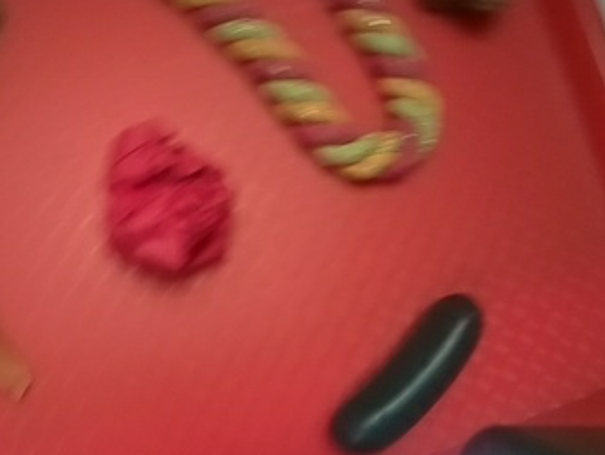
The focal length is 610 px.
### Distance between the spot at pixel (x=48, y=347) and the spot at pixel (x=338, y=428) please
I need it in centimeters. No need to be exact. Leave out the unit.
11

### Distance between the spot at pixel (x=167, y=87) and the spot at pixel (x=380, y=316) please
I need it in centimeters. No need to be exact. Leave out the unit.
13

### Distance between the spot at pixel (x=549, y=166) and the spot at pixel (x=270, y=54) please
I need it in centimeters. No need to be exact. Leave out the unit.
13

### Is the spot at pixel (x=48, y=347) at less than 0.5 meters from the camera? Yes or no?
Yes.

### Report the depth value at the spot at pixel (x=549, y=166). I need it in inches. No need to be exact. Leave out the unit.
11

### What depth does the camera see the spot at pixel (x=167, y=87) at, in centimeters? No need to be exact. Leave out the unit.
25

